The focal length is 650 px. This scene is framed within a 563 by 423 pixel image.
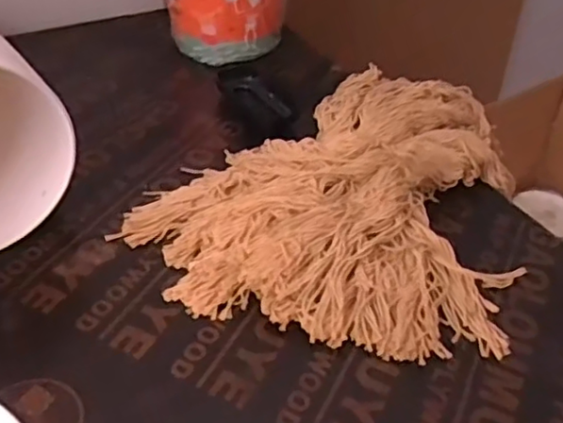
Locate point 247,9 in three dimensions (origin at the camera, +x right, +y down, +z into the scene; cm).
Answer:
(-3.9, -23.4, 74.6)

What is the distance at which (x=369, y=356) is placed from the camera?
0.467m

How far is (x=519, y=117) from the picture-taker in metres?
1.222

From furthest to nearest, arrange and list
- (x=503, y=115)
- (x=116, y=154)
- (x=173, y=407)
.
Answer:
(x=503, y=115) > (x=116, y=154) > (x=173, y=407)

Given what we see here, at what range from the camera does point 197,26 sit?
2.514ft

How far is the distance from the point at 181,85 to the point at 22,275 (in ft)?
1.029

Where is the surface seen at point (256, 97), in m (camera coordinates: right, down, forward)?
(-0.028, -0.126, 0.715)

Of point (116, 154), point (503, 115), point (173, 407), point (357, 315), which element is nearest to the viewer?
point (173, 407)

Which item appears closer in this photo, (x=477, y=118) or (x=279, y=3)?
(x=477, y=118)

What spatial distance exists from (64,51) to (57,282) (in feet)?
1.268

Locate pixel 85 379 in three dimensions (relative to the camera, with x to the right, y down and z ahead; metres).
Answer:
(-0.130, 0.111, 0.446)

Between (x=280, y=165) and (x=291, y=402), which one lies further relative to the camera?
(x=280, y=165)

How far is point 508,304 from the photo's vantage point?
50.6 centimetres

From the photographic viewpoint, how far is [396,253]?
20.08 inches

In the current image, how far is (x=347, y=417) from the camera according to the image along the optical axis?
0.431 m

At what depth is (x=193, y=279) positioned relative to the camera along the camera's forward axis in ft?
1.667

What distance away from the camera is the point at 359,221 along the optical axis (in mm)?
510

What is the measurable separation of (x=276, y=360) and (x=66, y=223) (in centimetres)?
22.1

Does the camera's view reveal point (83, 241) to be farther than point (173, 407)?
Yes

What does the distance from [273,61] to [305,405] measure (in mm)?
487

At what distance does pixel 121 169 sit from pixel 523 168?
0.907 m

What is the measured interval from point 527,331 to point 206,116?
398mm

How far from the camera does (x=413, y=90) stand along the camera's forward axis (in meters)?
0.631
